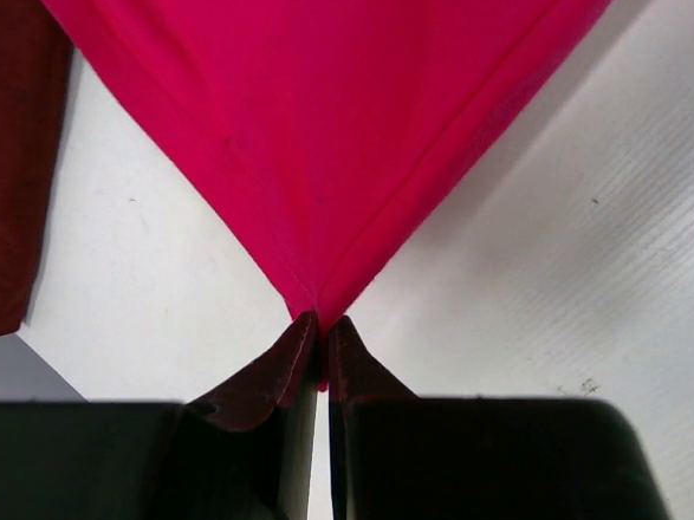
Question: So how far is the white table at [560, 274] from the crimson t-shirt at [324, 121] (millimeters)?
Answer: Around 122 mm

Question: How far into the scene is the spot at pixel [153, 39], counting from the camera (millimeters)?
Answer: Around 228 mm

Question: Along the optical axis, what's the offset from the crimson t-shirt at [324, 121] to the maroon t-shirt at [5, 156] (millimeters)?
Answer: Around 66 mm

Question: Find the depth of the white table at [560, 274]. Use millimeters.
Answer: Around 196 mm

Question: Between the maroon t-shirt at [5, 156] and the spot at pixel [289, 390], how far is it (millimeters)?
Answer: Around 283 mm

Question: What is the distance between the camera and the spot at pixel [218, 92] (millimeters)?
Answer: Around 225 mm

Question: What's the depth to the spot at pixel [613, 111] (millimeters)?
Answer: Around 171 mm

